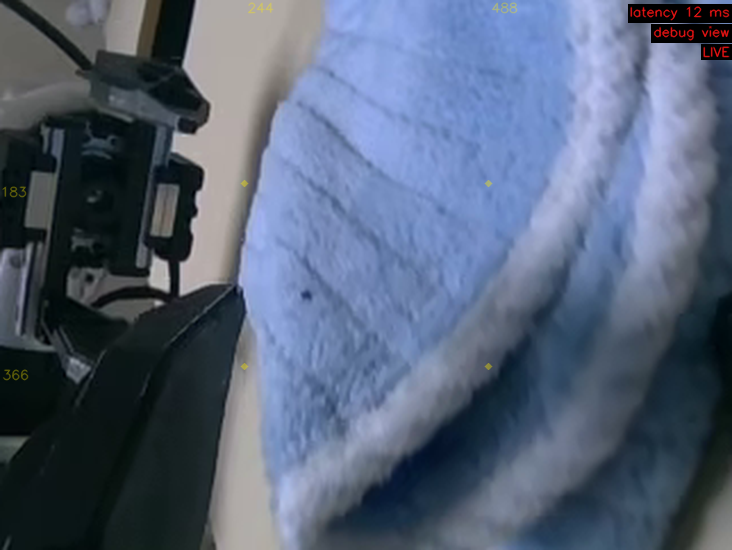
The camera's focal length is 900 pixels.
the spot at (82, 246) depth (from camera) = 0.30 m
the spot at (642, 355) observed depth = 0.12 m
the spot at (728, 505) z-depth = 0.13 m
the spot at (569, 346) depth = 0.13 m
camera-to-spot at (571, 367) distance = 0.13 m
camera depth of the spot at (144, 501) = 0.09 m
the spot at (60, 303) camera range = 0.30 m
